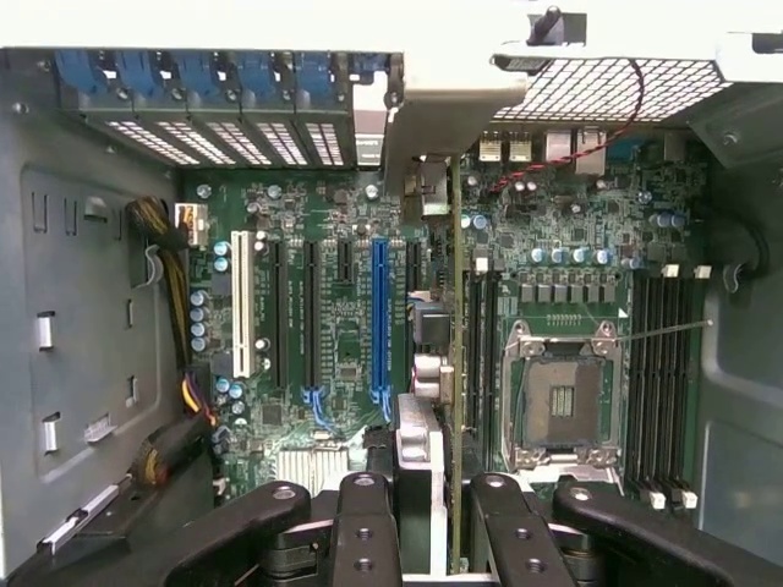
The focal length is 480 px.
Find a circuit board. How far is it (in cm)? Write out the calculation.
Position in the image: (333, 262)
Edges: (194, 335), (404, 325)
Apparent size = √((404 - 194)² + (335 - 325)²) = 210 px
Real size ≈ 12.6 cm
Depth = focal length · real size / apparent size = 480 · 12.6 / 210 = 28.8 cm
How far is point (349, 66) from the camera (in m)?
0.18
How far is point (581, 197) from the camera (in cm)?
29.9
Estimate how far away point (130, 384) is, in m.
0.24
